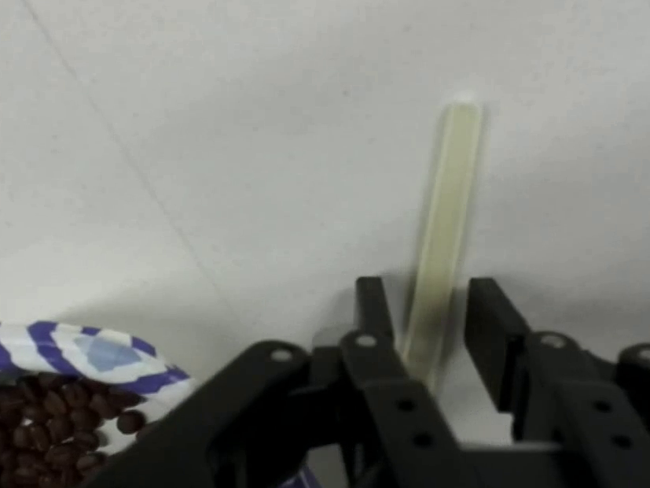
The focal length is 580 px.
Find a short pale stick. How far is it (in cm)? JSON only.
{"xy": [451, 208], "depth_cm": 16.4}
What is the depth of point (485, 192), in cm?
16.2
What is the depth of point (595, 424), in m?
0.092
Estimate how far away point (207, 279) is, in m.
0.175
